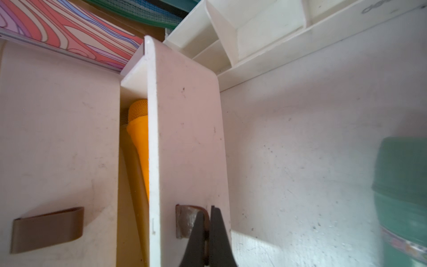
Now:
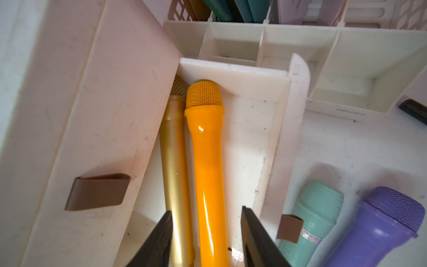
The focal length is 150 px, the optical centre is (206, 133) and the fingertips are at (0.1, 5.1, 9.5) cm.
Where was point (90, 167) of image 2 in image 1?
[31, 207]
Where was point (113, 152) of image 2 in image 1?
[56, 187]
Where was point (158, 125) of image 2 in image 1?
[116, 149]
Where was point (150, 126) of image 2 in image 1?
[104, 153]
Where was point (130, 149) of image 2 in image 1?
[82, 180]
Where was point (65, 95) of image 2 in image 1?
out of view
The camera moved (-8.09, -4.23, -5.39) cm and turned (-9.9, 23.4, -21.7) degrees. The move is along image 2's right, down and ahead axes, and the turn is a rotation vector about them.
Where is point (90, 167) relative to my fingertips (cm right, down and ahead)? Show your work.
In image 1: (31, 207)
Lens distortion: small
Without the rotation = (31, 207) rotated by (9.9, -23.4, 21.7) degrees = (-295, 80)
Disparity in x = -295 - 90 = -385 px
Pixels from centre = -295 - 206 = -501 px
Depth = (focal length × move right - pixels from centre × move ahead) / disparity = (150 × (-8.09) - (-501) × (-5.39)) / (-385) = (-1213.5 - 2700.39) / (-385) = -3913.89 / (-385) = 10.2 cm
Right of the camera = (x - centre x) × depth / focal length = (90 - 206) × 10.2 / 150 = -7.9 cm
Down from the camera = (y - centre y) × depth / focal length = (167 - 133) × 10.2 / 150 = 2.3 cm
From the fingertips = (right, down, depth) - fingertips = (-7.9, 2.3, 10.2) - (0.1, 5.1, 9.5) = (-8.0, -2.8, 0.7) cm
Between the fingers? no
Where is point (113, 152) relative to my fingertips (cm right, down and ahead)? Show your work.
In image 1: (56, 187)
Lens distortion: small
Without the rotation = (56, 187) rotated by (9.9, -23.4, 21.7) degrees = (-183, 66)
Disparity in x = -183 - 113 = -296 px
Pixels from centre = -183 - 206 = -389 px
Depth = (focal length × move right - pixels from centre × move ahead) / disparity = (150 × (-8.09) - (-389) × (-5.39)) / (-296) = (-1213.5 - 2096.71) / (-296) = -3310.21 / (-296) = 11.2 cm
Right of the camera = (x - centre x) × depth / focal length = (113 - 206) × 11.2 / 150 = -6.9 cm
Down from the camera = (y - centre y) × depth / focal length = (152 - 133) × 11.2 / 150 = 1.4 cm
From the fingertips = (right, down, depth) - fingertips = (-6.9, 1.4, 11.2) - (0.1, 5.1, 9.5) = (-7.0, -3.7, 1.7) cm
Between the fingers? no
